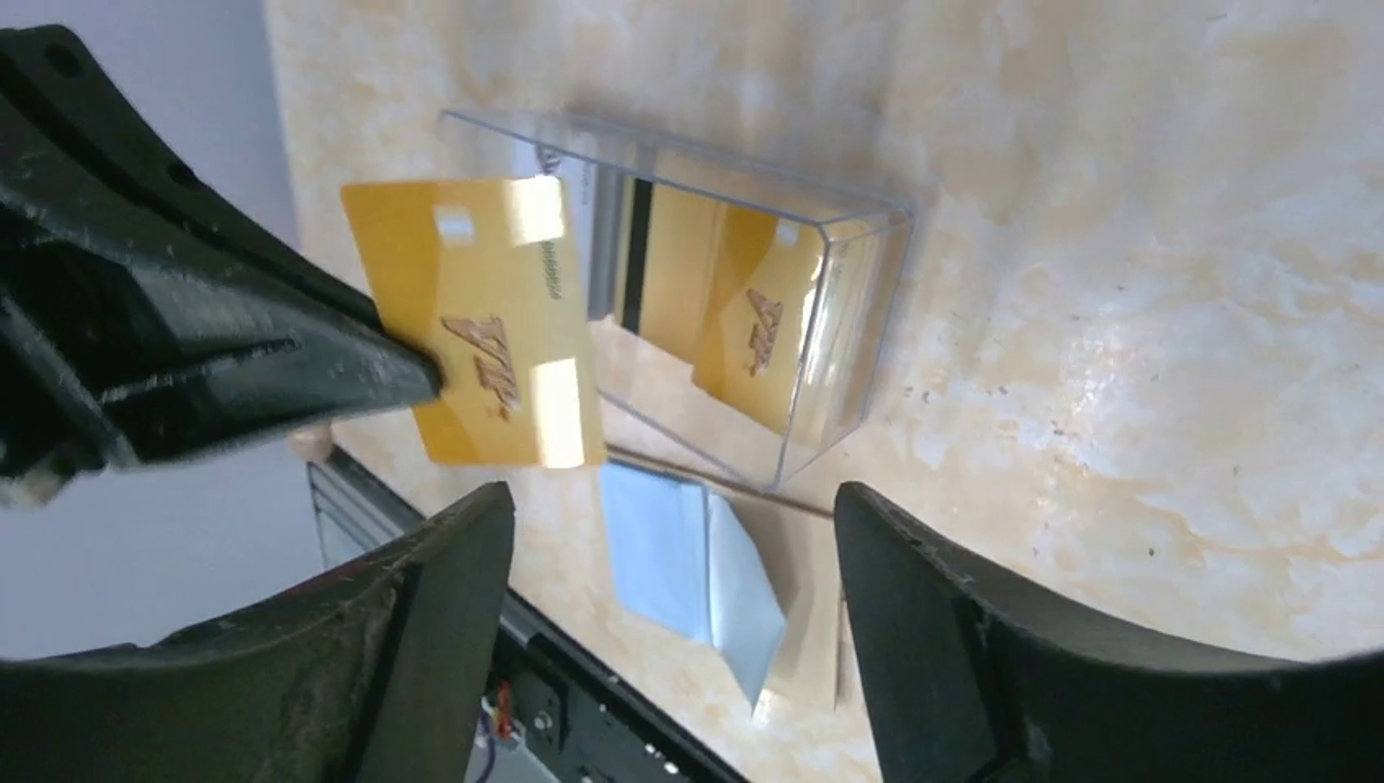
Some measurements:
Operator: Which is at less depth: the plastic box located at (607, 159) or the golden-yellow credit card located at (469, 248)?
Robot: The golden-yellow credit card, I think.
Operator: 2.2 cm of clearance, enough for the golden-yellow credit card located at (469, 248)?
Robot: no
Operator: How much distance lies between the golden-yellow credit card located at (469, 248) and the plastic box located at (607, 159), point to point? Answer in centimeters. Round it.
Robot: Estimated: 15 cm.
